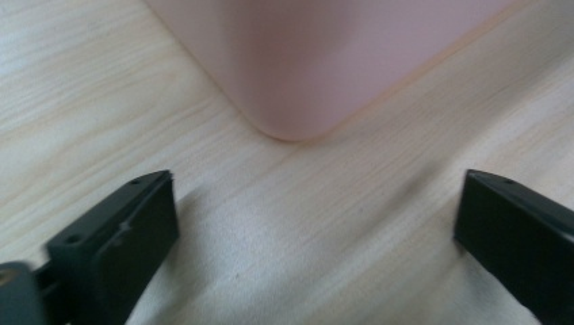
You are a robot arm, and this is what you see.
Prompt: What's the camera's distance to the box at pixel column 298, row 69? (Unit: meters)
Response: 0.073 meters

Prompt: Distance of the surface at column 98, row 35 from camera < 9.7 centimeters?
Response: nope

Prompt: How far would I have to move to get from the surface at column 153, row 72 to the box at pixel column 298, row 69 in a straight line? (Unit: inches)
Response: 3.1 inches

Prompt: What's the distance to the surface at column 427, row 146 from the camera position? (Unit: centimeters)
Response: 10.9 centimeters

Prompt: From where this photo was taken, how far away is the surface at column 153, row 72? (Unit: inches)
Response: 4.8 inches

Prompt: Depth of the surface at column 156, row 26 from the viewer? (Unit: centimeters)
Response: 13.3 centimeters

